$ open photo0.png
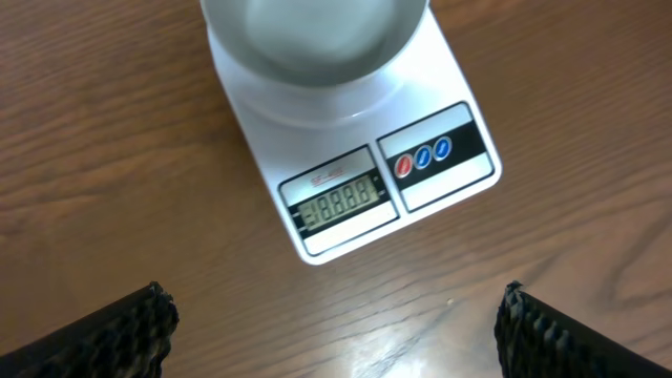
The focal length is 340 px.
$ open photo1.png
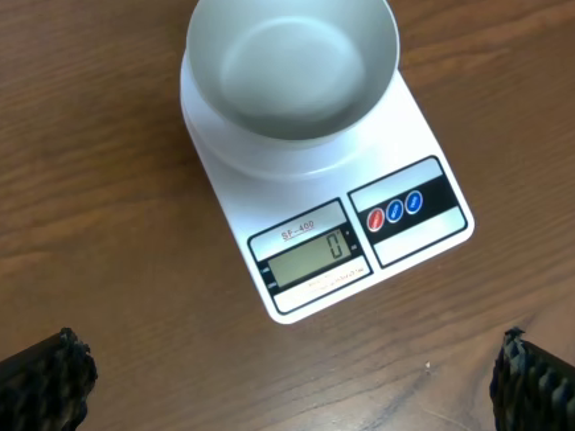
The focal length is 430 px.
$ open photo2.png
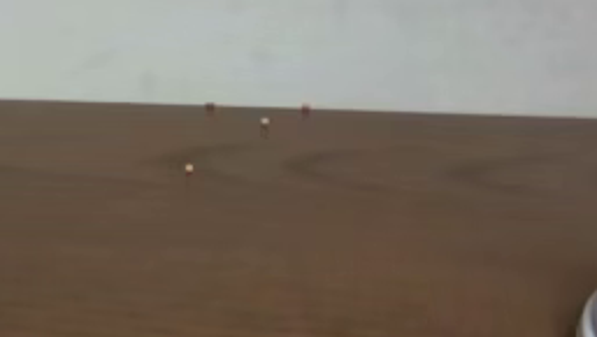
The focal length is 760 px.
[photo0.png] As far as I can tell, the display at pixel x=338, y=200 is 9.0 inches from the camera.
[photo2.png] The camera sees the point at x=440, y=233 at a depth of 18.6 inches.
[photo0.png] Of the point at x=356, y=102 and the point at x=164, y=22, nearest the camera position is the point at x=356, y=102.
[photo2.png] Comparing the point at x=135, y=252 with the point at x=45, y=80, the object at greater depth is the point at x=45, y=80.
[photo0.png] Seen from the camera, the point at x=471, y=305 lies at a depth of 9.5 inches.
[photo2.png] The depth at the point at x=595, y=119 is 25.8 inches.
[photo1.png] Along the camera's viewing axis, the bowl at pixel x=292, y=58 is 11.1 inches out.
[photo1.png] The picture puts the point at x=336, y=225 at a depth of 11.1 inches.
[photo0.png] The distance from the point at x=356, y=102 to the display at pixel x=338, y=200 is 2.5 inches.
